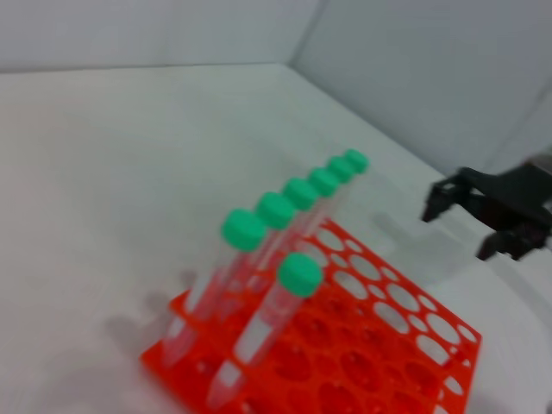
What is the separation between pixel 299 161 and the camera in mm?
653

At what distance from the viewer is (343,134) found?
81.9cm

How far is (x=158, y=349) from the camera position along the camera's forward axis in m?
0.305

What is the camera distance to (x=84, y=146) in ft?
1.472

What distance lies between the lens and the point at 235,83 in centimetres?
75.8

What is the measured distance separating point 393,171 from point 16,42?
533 mm

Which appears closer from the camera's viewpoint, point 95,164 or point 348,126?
point 95,164

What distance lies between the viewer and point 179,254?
399mm

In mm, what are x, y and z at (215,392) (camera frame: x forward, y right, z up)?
(291, -30, -101)

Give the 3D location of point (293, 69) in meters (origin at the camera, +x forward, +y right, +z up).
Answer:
(0.981, 0.044, 0.261)

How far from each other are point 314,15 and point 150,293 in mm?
717

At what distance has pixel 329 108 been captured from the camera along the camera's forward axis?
89.1 centimetres

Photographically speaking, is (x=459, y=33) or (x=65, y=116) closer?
(x=65, y=116)

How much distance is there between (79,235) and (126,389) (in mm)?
120

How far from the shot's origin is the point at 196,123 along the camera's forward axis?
59.2 cm

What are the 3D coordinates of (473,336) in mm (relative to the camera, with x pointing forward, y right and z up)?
(429, 164, -103)

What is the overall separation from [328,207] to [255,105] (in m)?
0.359

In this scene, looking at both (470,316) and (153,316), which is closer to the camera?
(153,316)

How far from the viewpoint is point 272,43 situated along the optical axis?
2.843ft

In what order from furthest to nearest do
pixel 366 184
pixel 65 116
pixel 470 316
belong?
pixel 366 184 → pixel 470 316 → pixel 65 116

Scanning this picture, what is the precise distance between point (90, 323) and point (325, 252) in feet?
0.614

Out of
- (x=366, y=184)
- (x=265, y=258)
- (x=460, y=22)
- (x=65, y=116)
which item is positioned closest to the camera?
(x=265, y=258)

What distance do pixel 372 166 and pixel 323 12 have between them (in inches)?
13.14
